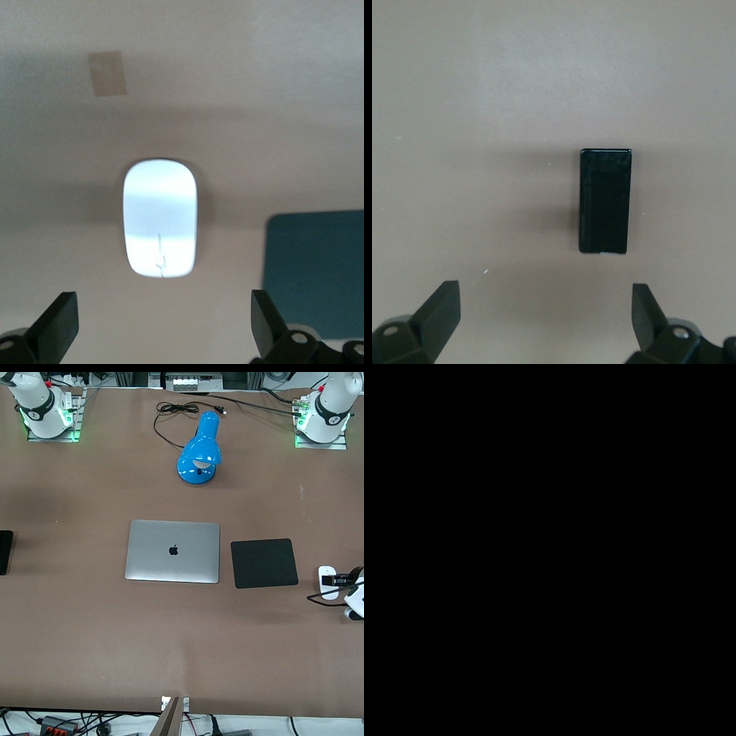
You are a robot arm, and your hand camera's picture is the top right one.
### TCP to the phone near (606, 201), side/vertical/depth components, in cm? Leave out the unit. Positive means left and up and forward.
[-6.8, +0.5, +25.4]

